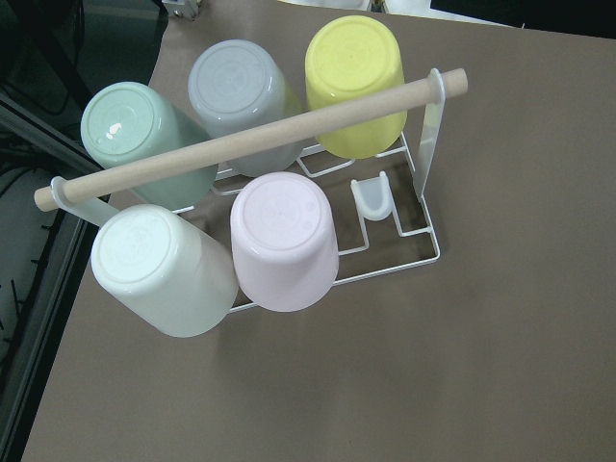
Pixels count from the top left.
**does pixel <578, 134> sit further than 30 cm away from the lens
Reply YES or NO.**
YES

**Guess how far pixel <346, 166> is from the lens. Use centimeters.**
42

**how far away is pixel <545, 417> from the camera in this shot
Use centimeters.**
35

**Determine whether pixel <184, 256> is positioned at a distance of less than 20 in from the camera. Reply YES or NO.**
YES

